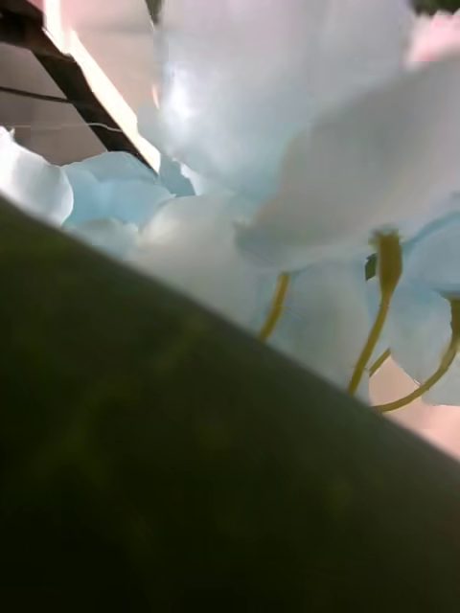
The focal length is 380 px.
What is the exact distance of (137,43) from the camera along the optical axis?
9.74 inches

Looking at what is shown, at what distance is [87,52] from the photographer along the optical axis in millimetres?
232

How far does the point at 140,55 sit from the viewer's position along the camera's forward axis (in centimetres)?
24.6

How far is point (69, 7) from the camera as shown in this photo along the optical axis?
0.225m

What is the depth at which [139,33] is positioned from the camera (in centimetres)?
25.0

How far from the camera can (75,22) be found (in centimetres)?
23.2

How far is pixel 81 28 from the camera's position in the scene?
234 mm

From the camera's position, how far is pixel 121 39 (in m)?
0.243
